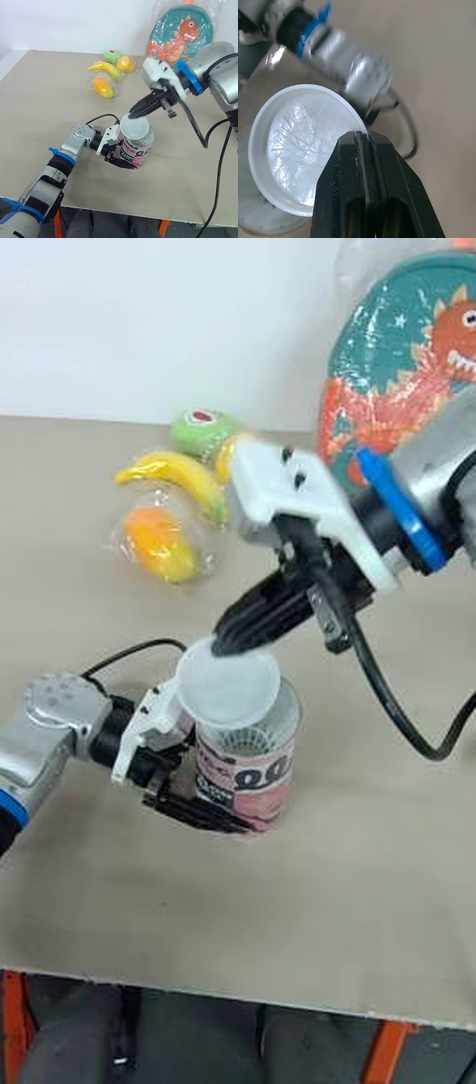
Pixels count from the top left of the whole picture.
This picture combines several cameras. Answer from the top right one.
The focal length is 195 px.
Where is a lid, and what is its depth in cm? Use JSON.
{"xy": [299, 143], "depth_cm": 11.9}
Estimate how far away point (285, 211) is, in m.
0.109
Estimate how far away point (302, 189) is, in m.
0.116
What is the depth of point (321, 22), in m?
0.224
